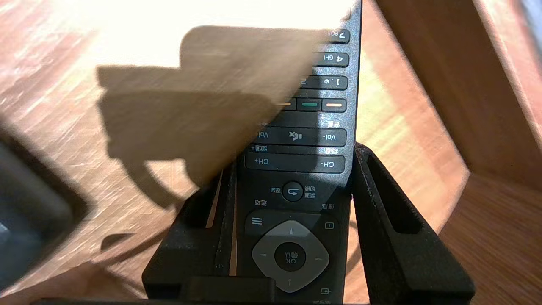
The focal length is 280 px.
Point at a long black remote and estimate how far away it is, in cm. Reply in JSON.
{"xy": [294, 165], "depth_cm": 9.5}
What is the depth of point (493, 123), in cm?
15.2
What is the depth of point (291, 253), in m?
0.097
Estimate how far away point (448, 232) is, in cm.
20.8
